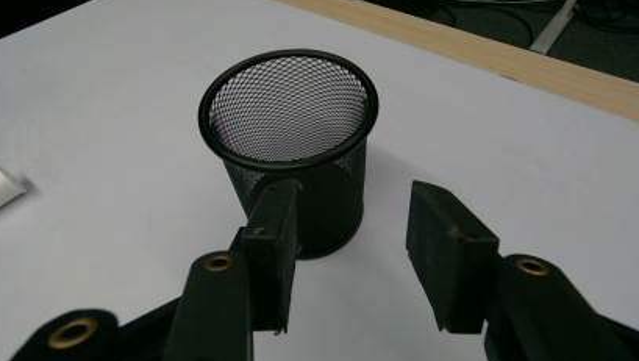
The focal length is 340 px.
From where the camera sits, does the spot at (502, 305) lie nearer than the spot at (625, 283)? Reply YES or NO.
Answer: YES
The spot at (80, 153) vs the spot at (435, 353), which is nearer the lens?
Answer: The spot at (435, 353)
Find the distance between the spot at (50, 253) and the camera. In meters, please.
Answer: Approximately 0.237 metres
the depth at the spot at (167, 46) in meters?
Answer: Approximately 0.396 metres
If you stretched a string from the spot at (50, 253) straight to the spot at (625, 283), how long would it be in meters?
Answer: Approximately 0.379 metres
